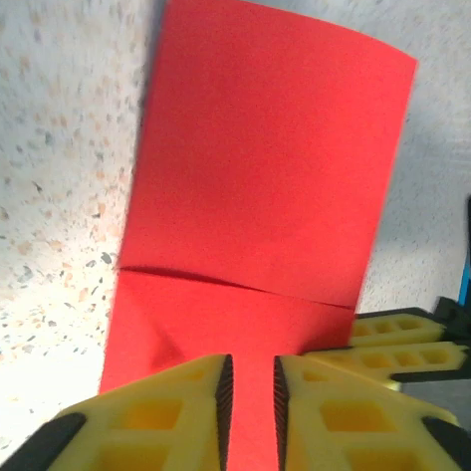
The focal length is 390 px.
<question>Please give the horizontal and the vertical move that line up the jaws with the red paper at pixel (273, 119). Reply in plain English.</question>
<answer>The move is 0.007 m right and 0.045 m up.</answer>
<question>Distance from the jaw tips to the red paper at pixel (273, 119) along the approach axis? Reply in plain English.</question>
<answer>0.078 m in the pointing direction.</answer>
